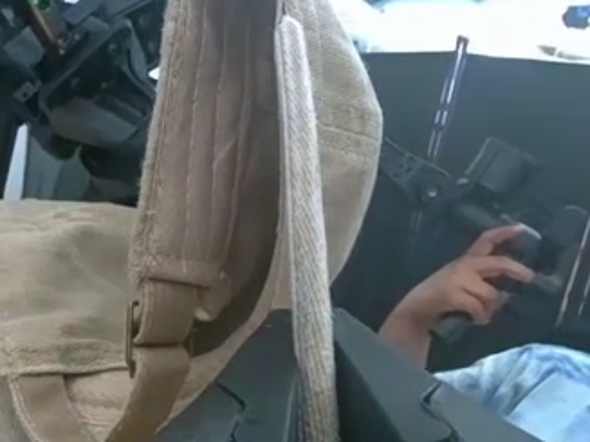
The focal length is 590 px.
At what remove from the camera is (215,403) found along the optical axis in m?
0.068

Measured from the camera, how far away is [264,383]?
73 millimetres

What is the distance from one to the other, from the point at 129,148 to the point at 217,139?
148mm

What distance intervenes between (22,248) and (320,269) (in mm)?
139

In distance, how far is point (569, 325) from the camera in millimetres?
1634

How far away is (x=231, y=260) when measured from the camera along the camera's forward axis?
0.477ft

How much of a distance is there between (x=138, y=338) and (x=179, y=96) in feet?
0.197

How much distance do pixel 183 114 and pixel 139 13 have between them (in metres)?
0.166

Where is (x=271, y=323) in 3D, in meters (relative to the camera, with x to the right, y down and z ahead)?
(-0.004, 0.017, 0.097)

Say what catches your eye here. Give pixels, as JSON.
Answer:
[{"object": "pale tie-dye shirt", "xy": [580, 403]}]

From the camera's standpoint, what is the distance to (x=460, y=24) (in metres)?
3.393

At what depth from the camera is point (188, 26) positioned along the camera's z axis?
0.134 meters

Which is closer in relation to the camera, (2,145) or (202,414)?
(202,414)

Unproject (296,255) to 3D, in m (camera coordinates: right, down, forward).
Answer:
(0.000, 0.006, 0.096)

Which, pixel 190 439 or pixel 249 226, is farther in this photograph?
pixel 249 226

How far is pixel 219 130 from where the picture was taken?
14.1cm

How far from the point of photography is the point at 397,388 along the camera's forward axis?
74 mm

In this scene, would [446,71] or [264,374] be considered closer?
[264,374]
